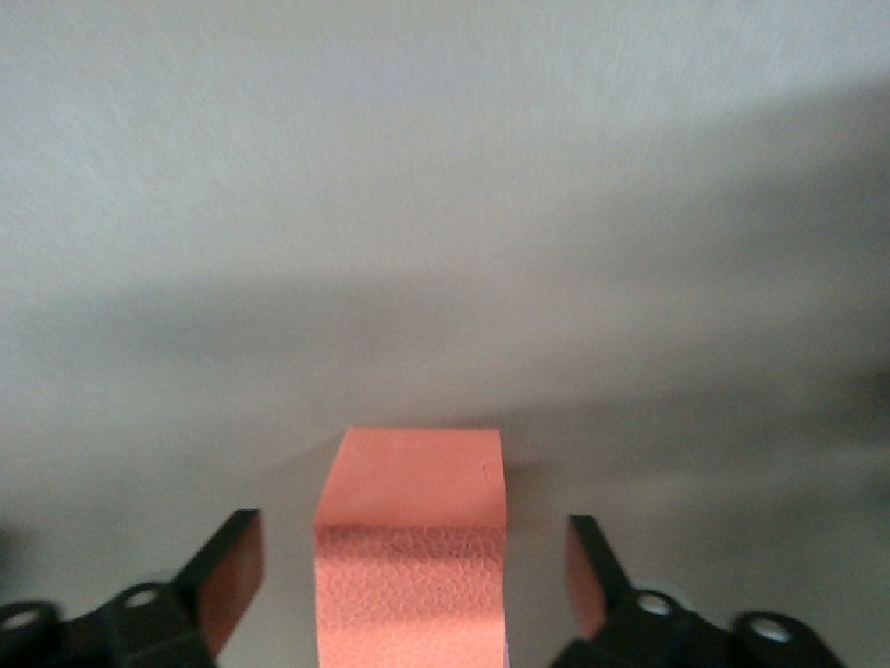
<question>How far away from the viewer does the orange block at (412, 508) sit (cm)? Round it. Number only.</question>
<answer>16</answer>
